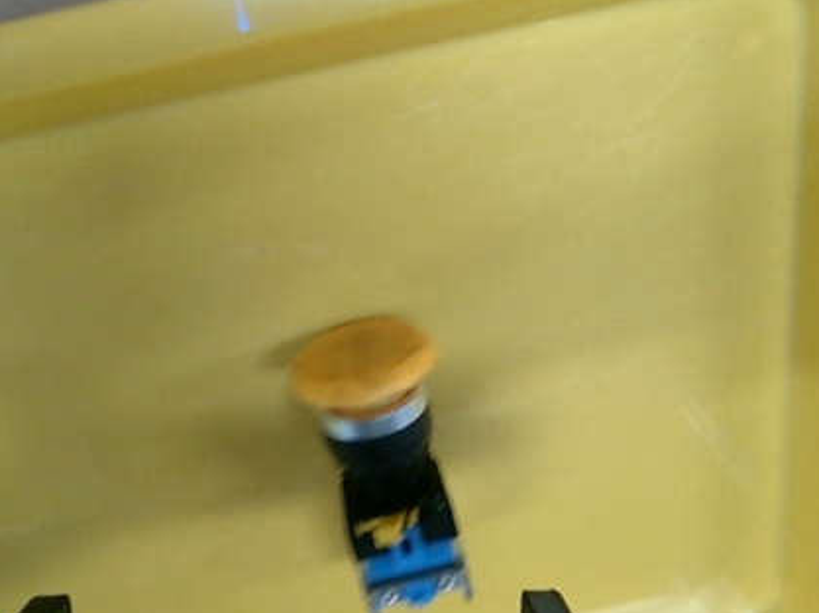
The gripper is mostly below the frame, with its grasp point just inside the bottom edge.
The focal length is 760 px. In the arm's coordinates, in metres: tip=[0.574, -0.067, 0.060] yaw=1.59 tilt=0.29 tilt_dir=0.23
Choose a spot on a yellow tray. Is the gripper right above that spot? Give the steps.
Yellow tray: at (639, 138)
Spot straight below the gripper: (294, 444)
Offset right in the image ≈ 0.093 m
Offset up in the image ≈ 0.087 m
Image right, in the arm's axes = (cos(yaw), sin(yaw)) = (cos(1.59), sin(1.59)) = (-0.019, 1.000)
Image up, in the arm's axes = (-sin(yaw), cos(yaw)) = (-1.000, -0.019)
Move = offset right × image right + offset up × image up = 0.093 × (-0.019, 1.000) + 0.087 × (-1.000, -0.019) = (-0.089, 0.091) m
New position = tip + move = (0.574, -0.067) + (-0.089, 0.091) = (0.485, 0.024) m
Distance to move = √((-0.089)² + 0.091²) = 0.127 m
Lined up (within 0.02 m)? 0.127 ≥ 0.02, so no
